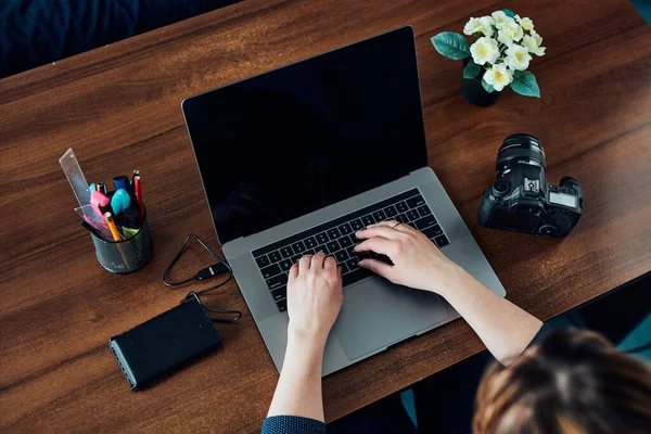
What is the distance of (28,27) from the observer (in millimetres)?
1744

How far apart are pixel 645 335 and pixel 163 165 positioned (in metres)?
1.37

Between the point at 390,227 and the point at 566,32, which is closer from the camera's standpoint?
the point at 390,227

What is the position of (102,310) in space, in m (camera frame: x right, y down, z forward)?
(-0.35, 0.15, 1.12)

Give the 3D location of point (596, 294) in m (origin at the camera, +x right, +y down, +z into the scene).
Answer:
(0.44, 0.13, 1.14)

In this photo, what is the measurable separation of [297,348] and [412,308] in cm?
20

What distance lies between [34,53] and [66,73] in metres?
0.50

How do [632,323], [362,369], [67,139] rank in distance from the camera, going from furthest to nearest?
[632,323] > [67,139] > [362,369]

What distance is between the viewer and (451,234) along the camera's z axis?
1.20 m

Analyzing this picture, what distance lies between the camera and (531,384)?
0.85m

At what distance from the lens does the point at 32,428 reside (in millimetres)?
1024

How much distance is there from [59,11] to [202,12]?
1.16 feet

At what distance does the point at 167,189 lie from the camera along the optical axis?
4.05 feet

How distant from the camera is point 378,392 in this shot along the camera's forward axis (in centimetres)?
105

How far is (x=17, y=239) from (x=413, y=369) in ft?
2.24

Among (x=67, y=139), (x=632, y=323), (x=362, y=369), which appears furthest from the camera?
(x=632, y=323)

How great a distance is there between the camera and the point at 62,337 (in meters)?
1.09

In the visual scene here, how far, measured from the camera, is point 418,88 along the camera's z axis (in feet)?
3.85

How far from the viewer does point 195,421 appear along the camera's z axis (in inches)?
40.7

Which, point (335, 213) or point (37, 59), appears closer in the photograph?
point (335, 213)

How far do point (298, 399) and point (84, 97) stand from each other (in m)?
0.71

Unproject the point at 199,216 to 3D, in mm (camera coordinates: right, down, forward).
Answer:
(-217, -1, 1212)
